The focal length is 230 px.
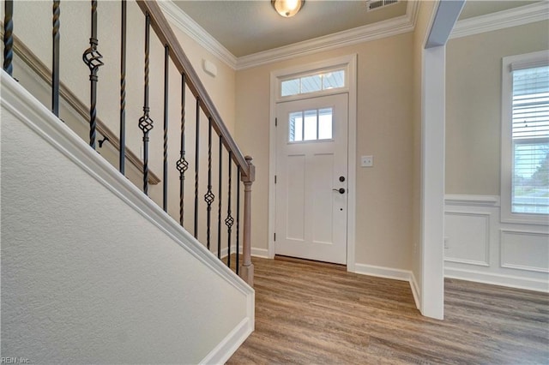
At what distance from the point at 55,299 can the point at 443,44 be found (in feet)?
8.34

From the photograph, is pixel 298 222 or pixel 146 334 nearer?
pixel 146 334

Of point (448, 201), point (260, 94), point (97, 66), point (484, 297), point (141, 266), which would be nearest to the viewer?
point (97, 66)

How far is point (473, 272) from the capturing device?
243 centimetres

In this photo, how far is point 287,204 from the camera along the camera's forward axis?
3.04 meters

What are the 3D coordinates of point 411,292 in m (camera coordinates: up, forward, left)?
(-1.02, 2.15, -1.27)

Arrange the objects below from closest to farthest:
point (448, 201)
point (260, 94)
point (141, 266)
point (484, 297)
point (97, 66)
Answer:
point (97, 66)
point (141, 266)
point (484, 297)
point (448, 201)
point (260, 94)

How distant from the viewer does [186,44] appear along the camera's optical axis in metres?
2.58

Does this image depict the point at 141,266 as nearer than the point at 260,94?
Yes

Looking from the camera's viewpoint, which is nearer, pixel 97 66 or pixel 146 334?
pixel 97 66

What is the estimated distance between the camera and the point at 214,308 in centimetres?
126

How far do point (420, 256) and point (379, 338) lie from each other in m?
0.76

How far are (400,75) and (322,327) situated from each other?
253cm

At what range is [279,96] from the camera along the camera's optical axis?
10.1 feet

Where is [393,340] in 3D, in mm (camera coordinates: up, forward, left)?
(-1020, 1496, -766)

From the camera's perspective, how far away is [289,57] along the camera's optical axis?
118 inches

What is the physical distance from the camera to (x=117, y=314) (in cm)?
81

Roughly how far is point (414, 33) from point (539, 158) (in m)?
1.72

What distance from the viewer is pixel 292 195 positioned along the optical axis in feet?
9.89

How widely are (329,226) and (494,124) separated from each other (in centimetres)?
199

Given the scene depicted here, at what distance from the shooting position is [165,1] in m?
2.25

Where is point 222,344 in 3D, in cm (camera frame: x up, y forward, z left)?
(-91, 131, 29)

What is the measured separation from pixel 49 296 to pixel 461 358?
1.97 metres
